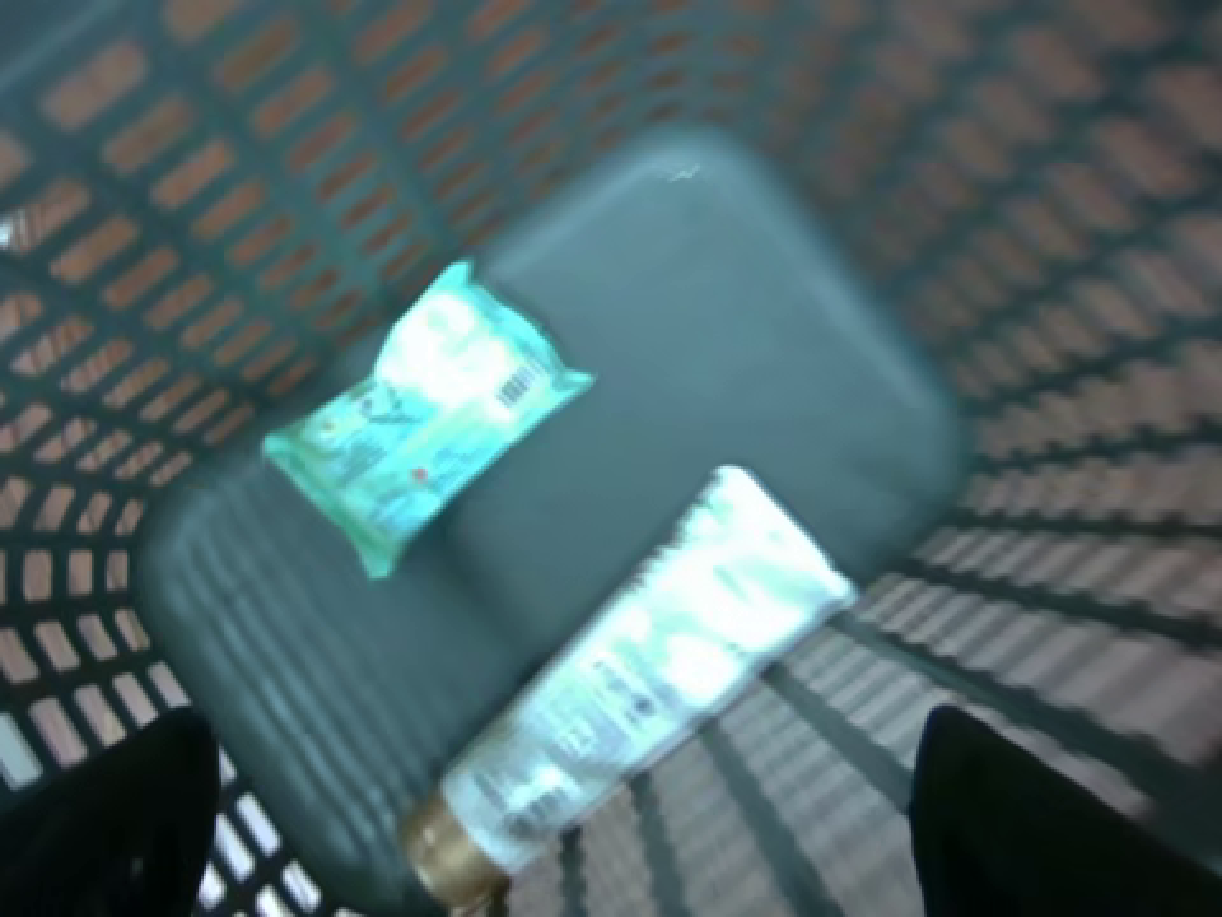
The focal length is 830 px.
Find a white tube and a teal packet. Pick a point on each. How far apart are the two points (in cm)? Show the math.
White tube: at (640, 673), depth ≈ 34.5 cm
Teal packet: at (426, 411), depth ≈ 36.5 cm
Offset in the image plane ≈ 14.4 cm
Depth offset = 36.5 - 34.5 = 2.0 cm
Total distance = √(offset in the image plane² + depth offset²) = √(14.4² + 2.0²) = 14.5 cm
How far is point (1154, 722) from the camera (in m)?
0.160
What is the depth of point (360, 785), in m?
0.377
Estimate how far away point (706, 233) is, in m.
0.397
